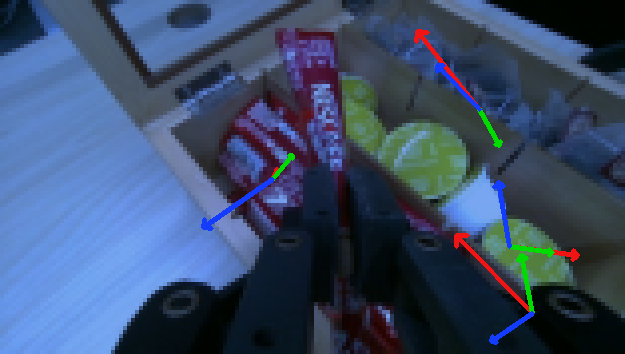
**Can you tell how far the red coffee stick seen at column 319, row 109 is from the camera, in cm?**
around 11.2 cm

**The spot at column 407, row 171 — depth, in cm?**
around 19.9 cm

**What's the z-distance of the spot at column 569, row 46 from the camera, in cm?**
around 32.2 cm

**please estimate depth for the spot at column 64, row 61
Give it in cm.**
around 32.6 cm

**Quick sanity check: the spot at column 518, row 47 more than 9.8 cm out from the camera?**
yep

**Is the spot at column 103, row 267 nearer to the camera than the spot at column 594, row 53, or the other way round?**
the spot at column 103, row 267

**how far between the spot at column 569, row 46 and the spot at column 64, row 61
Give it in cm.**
around 51.8 cm

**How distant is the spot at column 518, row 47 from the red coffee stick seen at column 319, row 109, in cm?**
around 17.6 cm

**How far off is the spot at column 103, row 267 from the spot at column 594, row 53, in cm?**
around 43.0 cm

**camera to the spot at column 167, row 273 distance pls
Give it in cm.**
around 21.1 cm

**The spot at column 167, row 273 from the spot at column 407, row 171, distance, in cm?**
around 17.0 cm

